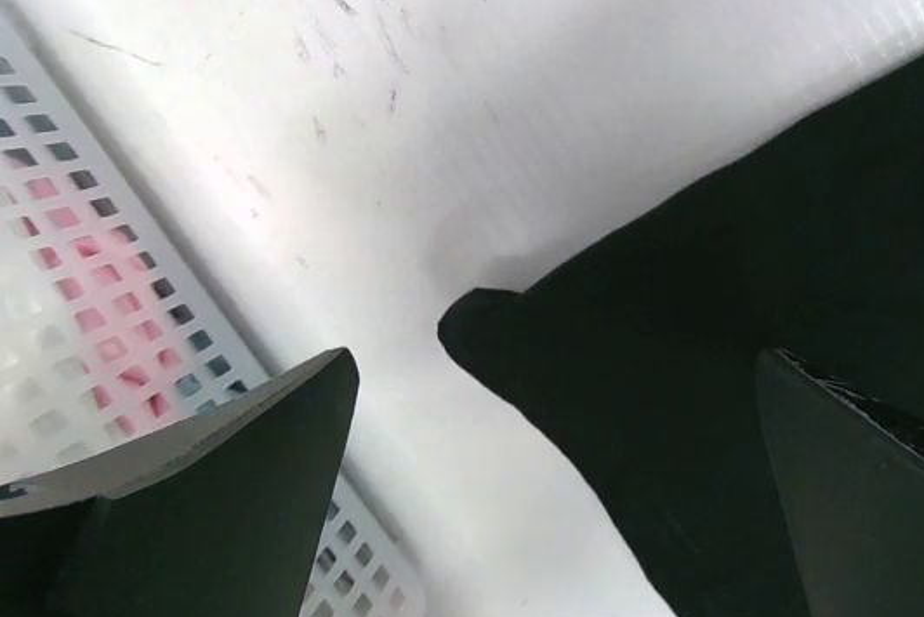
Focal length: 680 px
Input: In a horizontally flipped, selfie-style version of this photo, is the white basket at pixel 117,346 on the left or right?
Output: right
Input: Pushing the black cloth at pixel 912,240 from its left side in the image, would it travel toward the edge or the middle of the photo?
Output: the edge
